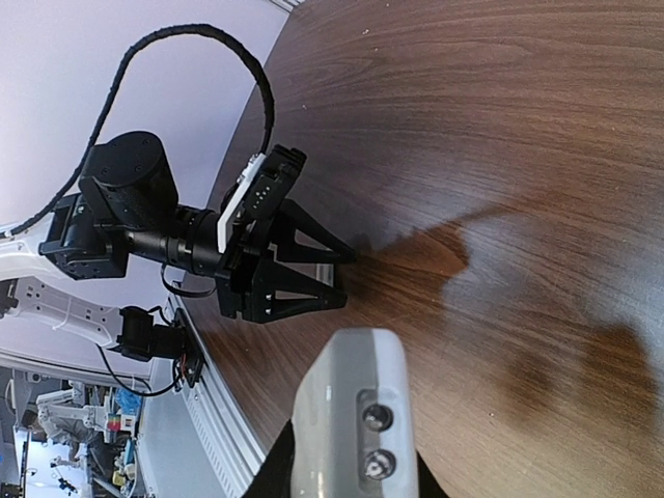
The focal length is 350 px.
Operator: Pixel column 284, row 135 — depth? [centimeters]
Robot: Depth: 50.4 cm.
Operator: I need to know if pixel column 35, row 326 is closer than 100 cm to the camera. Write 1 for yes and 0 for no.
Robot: 1
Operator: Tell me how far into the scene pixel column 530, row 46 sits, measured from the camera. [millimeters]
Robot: It's about 222 mm away.
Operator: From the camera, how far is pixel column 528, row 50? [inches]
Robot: 8.8 in or so.
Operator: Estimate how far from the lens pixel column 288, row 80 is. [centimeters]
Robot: It's about 55.6 cm away.
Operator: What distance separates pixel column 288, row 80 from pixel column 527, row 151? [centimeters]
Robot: They're about 46.1 cm apart.
